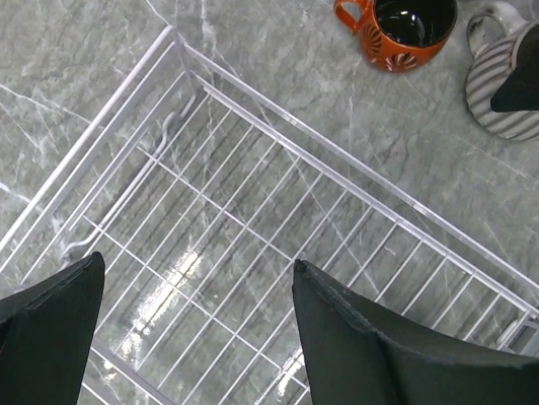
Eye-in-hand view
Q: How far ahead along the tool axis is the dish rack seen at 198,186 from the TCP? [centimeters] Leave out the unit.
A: 21.2
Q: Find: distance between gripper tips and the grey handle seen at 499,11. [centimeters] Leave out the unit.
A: 36.7
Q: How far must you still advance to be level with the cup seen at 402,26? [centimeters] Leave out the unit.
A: 32.4
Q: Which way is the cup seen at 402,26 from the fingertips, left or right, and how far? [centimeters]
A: right: 19.3
